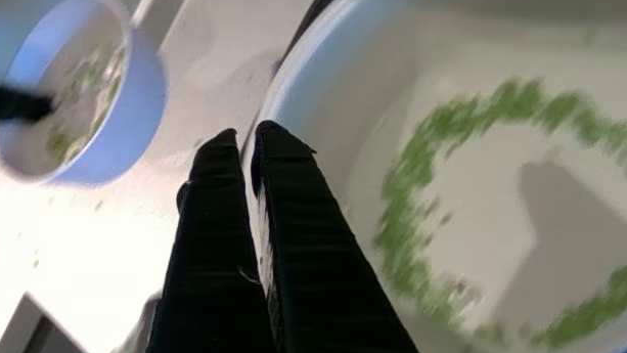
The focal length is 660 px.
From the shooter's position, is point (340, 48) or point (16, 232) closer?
point (340, 48)

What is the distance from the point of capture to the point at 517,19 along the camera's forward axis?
374mm

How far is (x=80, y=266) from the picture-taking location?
2.177ft

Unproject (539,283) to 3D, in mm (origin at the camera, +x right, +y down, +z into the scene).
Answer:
(111, 54, 351)

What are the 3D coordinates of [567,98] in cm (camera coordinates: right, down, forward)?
(12.7, -4.0, 36.0)

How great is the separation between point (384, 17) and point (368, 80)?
0.04m

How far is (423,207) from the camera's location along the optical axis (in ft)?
1.33

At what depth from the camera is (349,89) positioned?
0.39 meters

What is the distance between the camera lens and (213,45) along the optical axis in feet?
2.18

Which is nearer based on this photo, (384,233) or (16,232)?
(384,233)

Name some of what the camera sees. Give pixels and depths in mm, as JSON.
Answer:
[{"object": "pot", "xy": [571, 11], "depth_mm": 352}]

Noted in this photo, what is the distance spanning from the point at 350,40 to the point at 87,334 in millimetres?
410

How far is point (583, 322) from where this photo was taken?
32.0 cm

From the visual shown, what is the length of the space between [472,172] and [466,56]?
0.07 metres

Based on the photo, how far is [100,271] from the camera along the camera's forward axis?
64.0cm

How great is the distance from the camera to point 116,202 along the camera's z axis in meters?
0.66

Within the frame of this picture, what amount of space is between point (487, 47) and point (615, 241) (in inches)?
4.86
